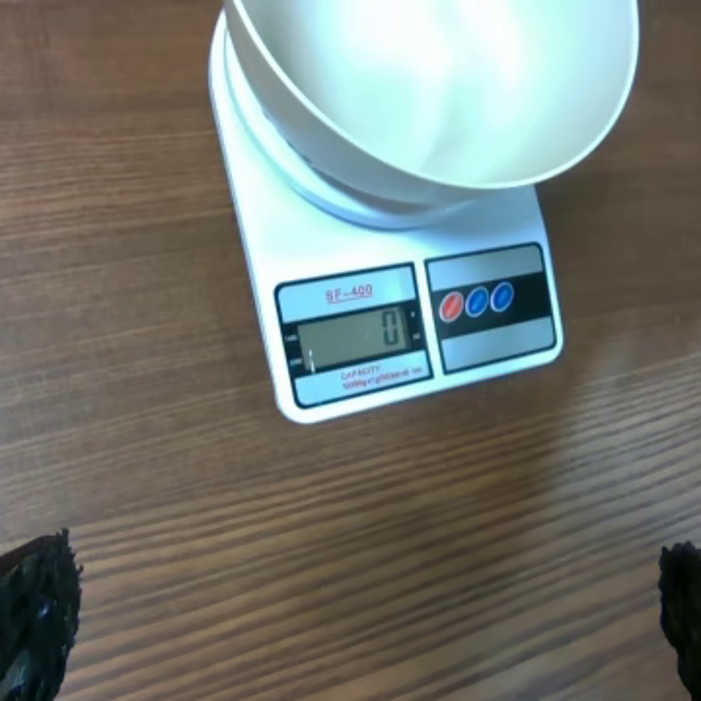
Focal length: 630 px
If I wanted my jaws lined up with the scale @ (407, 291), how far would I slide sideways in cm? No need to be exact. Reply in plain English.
To line the gripper up with the scale, it needs to move 1 centimeter right.

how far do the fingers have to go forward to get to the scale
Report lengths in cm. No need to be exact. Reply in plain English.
The gripper's remaining advance to be level with the scale is 21 centimeters.

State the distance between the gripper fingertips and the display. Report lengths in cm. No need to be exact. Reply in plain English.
The gap from the gripper tips to the display is around 19 centimeters.

